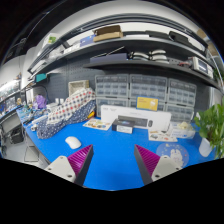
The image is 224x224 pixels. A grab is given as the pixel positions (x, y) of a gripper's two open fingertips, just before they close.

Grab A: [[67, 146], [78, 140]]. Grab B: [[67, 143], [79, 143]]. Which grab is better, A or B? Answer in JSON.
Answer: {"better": "A", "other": "too_narrow"}

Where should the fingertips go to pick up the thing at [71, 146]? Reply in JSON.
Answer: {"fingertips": [[67, 147], [80, 140]]}

